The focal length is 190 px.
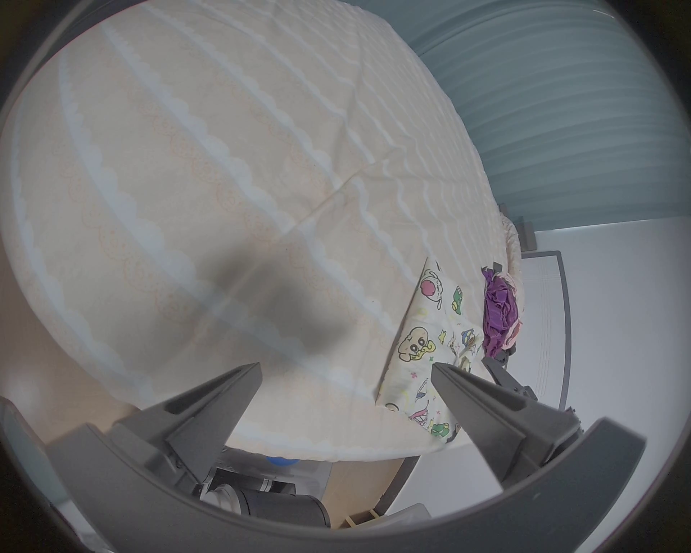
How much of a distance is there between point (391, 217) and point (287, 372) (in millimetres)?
203

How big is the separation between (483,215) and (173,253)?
2.910 feet

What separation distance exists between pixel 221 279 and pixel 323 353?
0.100m

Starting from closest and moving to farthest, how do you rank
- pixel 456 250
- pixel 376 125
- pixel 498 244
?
1. pixel 376 125
2. pixel 456 250
3. pixel 498 244

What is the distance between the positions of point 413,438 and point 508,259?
121.9 centimetres

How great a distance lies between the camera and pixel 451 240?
35.1cm

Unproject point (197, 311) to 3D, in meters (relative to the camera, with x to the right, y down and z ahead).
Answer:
(-0.094, 0.022, 0.098)

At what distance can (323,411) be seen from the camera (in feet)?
0.482

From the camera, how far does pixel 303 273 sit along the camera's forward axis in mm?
146

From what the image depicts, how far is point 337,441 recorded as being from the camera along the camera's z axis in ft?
0.502

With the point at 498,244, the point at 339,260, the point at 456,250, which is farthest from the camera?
the point at 498,244

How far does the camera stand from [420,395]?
0.193 meters

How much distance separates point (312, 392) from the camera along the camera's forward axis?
142 mm

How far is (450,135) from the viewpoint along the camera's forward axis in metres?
0.490

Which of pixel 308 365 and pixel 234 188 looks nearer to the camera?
pixel 234 188

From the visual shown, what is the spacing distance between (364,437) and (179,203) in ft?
0.928

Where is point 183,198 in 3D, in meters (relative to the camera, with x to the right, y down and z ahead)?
(-0.107, -0.051, 0.094)

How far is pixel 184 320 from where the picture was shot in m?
0.093

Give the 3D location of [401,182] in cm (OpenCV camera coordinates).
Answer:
(8.3, -13.7, 24.9)

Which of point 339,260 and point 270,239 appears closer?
point 270,239

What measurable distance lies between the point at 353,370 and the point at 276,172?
0.192 meters

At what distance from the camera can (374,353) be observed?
19.0cm
